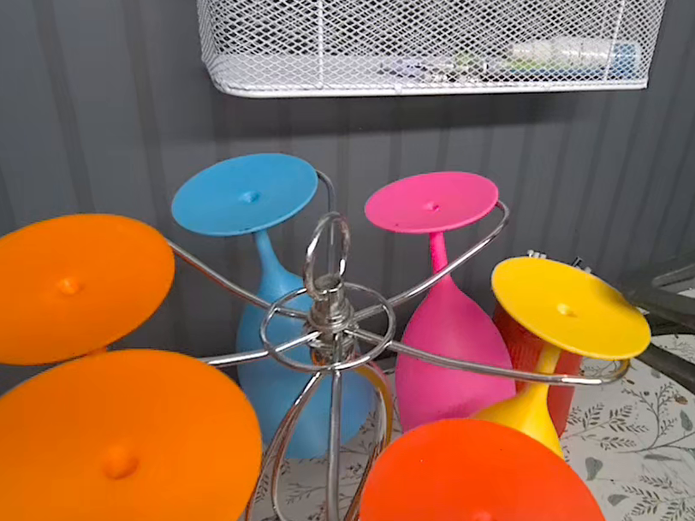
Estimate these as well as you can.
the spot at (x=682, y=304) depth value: 23.4 centimetres
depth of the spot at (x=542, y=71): 49.8 centimetres
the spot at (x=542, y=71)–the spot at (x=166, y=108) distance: 32.9 centimetres
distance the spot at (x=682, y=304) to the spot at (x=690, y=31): 58.2 centimetres
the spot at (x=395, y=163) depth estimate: 62.2 centimetres
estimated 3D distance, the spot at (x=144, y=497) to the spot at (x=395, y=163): 48.7 centimetres
